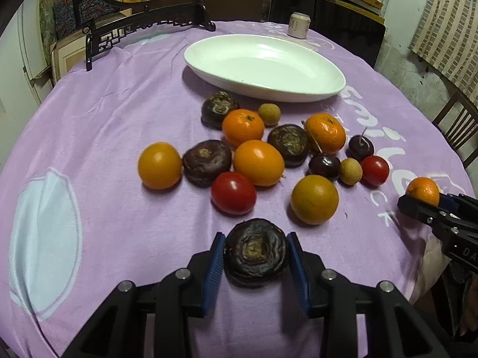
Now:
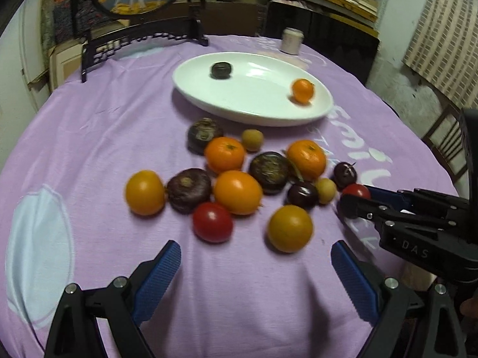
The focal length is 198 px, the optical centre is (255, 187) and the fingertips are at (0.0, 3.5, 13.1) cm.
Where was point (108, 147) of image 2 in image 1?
[117, 125]
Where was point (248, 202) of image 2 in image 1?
[271, 171]
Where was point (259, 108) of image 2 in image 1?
[274, 85]
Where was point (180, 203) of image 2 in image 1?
[198, 174]
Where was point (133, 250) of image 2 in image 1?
[145, 227]
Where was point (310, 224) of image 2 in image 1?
[336, 194]
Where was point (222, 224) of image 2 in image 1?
[245, 194]
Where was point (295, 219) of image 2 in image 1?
[320, 187]
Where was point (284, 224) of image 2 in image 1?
[310, 193]
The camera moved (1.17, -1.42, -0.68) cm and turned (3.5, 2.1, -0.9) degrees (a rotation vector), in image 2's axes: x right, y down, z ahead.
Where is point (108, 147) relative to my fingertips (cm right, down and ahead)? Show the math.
Match in image 1: (117, 125)
Lens distortion: too large to triangulate
Depth by eye ~ 17.6 cm
Right of the camera ~ -16.7 cm
Down from the camera ~ -4.5 cm
Offset = (right, down, depth) - fingertips = (-16.7, -4.5, 17.6) - (0.0, 3.5, 13.1) = (-16.7, -8.0, 4.5) cm
Between the fingers? no
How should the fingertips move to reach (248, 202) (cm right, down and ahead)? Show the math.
Match in image 1: (271, 171)
Lens distortion: small
Without the rotation = (271, 171) rotated by (-3.5, -2.1, 0.9) degrees = (264, 183)
Shift in y = 183 - 202 = -19 px
Pixels from centre = 183 - 187 = -4 px
Depth = (focal length * move down - pixels from centre * move ahead) / shift = (198 * (-1.42) - (-4) * (-0.68)) / (-19) = (-281.16 - 2.72) / (-19) = -283.88 / (-19) = 14.9 cm
Right of the camera = (x - centre x) * depth / focal length = (248 - 255) * 14.9 / 198 = -0.5 cm
Down from the camera = (y - centre y) * depth / focal length = (202 - 187) * 14.9 / 198 = 1.1 cm
Offset = (right, down, depth) - fingertips = (-0.5, 1.1, 14.9) - (0.0, 3.5, 13.1) = (-0.5, -2.4, 1.8) cm
Between the fingers? no
